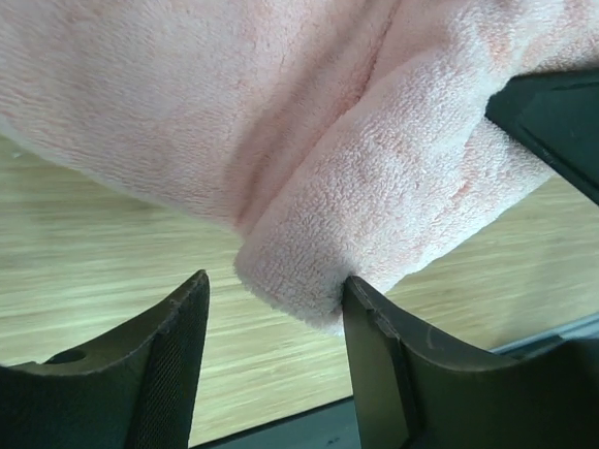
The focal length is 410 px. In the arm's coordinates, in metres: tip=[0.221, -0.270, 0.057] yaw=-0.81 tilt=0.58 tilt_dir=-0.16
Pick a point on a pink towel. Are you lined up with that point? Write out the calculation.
Pink towel: pixel (306, 117)
Spot straight below the gripper: (278, 285)
Offset right in the picture ≈ 0.031 m
Offset up in the picture ≈ 0.050 m
Picture right, in the arm's axes = (cos(yaw), sin(yaw)) = (cos(-0.81), sin(-0.81)) = (0.689, -0.724)
Picture up, in the arm's axes = (-sin(yaw), cos(yaw)) = (0.724, 0.689)
Move = offset right × picture right + offset up × picture up = 0.031 × (0.689, -0.724) + 0.050 × (0.724, 0.689) = (0.058, 0.012) m
Target = tip + move = (0.221, -0.270) + (0.058, 0.012) = (0.279, -0.258) m
Length of the move = √(0.058² + 0.012²) = 0.059 m
Lined up (within 0.02 m)? 0.059 ≥ 0.02, so no
